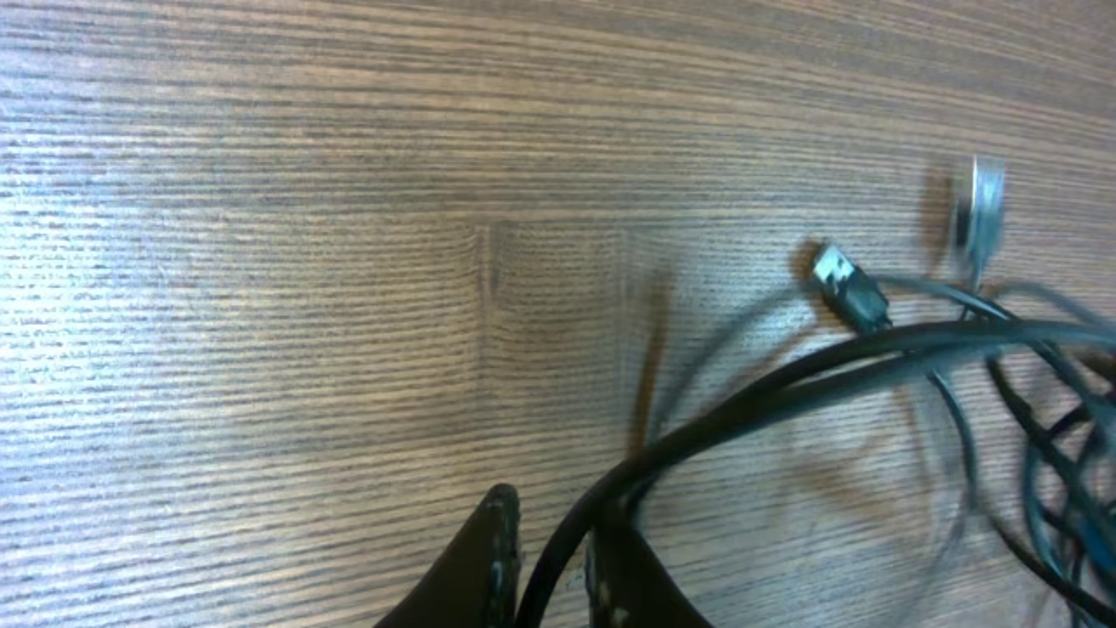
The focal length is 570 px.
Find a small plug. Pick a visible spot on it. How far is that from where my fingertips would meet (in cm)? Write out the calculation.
Where the fingertips would meet: at (554, 516), depth ~ 9.5 cm
Small plug: at (855, 297), depth ~ 17.0 cm
Forward = object depth - fingertip depth = 17.0 - 9.5 = 7.5 cm
Right of the fingertips ~ 9.0 cm
Down from the fingertips ~ -3.9 cm
Total distance = sqrt(forward**2 + right**2 + down**2) = sqrt(7.5**2 + 9.0**2 + (-3.9)**2) = 12.3 cm
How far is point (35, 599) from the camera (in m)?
0.10
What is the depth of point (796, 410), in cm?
16.9
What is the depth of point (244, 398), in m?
0.12
